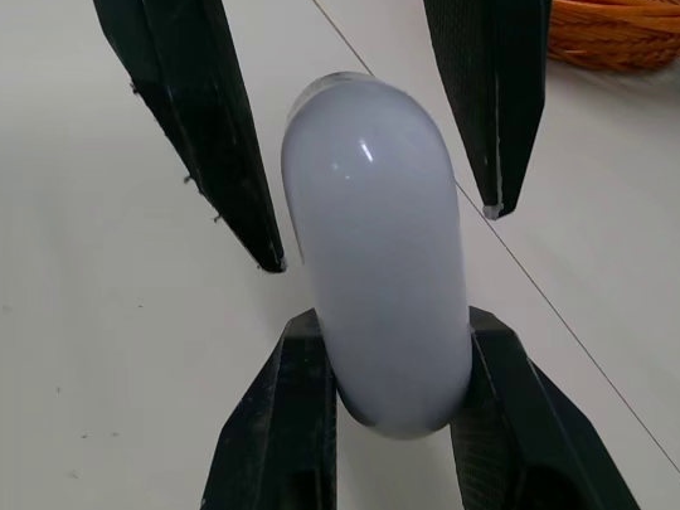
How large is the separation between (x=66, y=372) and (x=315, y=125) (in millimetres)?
167

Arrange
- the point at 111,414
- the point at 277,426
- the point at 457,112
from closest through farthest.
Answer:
the point at 277,426 → the point at 457,112 → the point at 111,414

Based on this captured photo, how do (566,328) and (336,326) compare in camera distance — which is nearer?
(336,326)

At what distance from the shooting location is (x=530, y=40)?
0.232 ft

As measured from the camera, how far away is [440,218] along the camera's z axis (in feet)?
0.220

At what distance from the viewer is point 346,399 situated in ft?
0.243

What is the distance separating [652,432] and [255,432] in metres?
0.213

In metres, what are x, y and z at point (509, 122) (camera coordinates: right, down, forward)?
(0.025, -0.019, 0.072)

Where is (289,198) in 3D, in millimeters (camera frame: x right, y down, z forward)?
(-7, -8, 73)

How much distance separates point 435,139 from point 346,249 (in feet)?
0.071

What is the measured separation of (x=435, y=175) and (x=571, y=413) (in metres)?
0.036

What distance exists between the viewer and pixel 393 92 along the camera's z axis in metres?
0.073

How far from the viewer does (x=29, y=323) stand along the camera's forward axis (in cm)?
19.7

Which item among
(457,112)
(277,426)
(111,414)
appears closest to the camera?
(277,426)

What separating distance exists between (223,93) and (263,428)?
4.5 cm

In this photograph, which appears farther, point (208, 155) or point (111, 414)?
point (111, 414)

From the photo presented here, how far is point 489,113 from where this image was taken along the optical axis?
0.072m

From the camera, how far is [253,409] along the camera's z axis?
0.065 meters

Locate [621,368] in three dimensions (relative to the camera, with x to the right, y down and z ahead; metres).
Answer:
(0.132, 0.053, 0.225)

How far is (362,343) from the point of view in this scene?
67mm

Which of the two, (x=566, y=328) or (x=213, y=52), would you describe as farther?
(x=566, y=328)

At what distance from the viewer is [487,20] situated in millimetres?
70

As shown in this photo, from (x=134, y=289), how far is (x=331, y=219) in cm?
17.3
